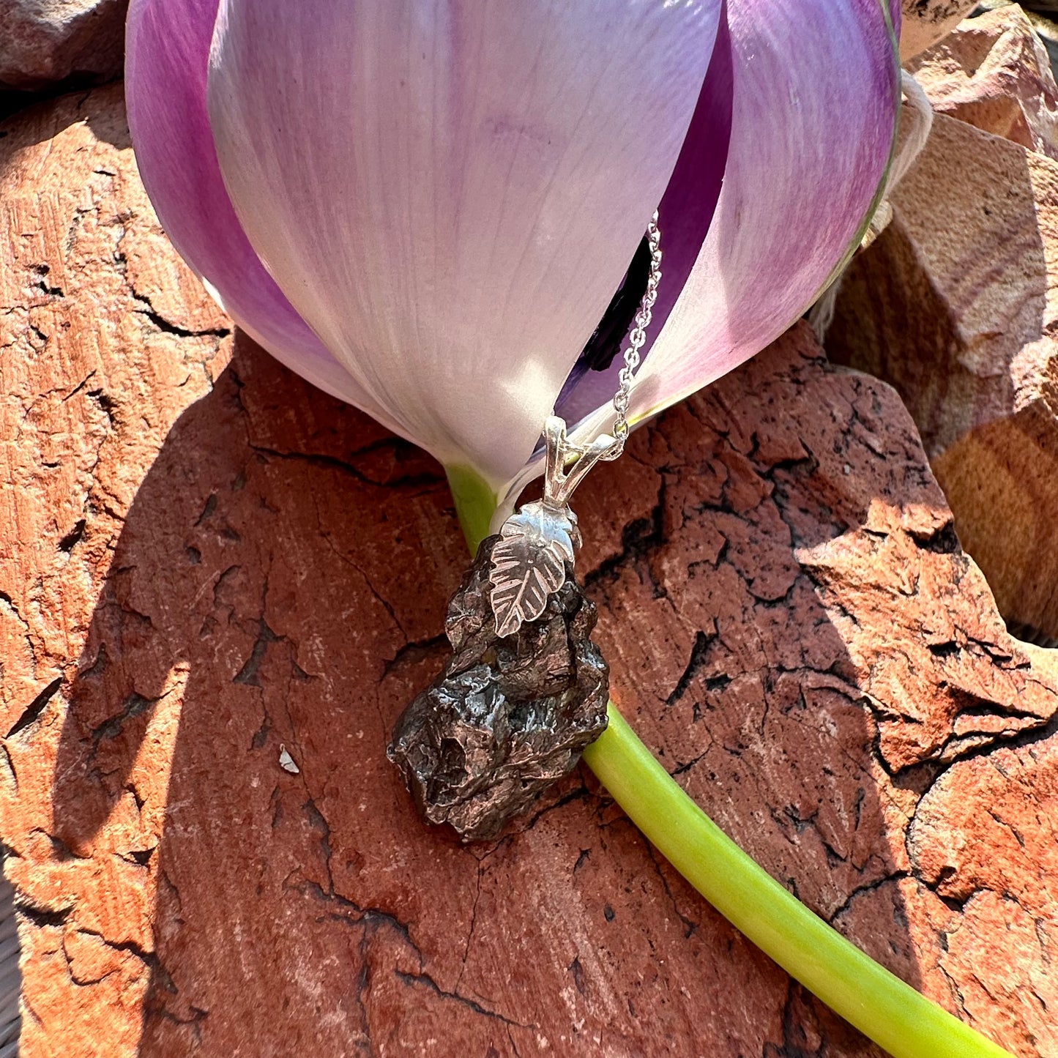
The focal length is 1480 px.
For this image, determine the depth of the silver necklace chain. Answer: Roughly 11.6 cm.
Distance, the silver necklace chain at pixel 637,341 to the silver leaf charm at pixel 539,537? Answer: Close to 1.7 cm.
How long is it, the silver leaf charm at pixel 539,537? Answer: Around 1.7 cm long.
Find the true width of the silver leaf charm at pixel 539,537. Answer: I'd say 0.6 cm.
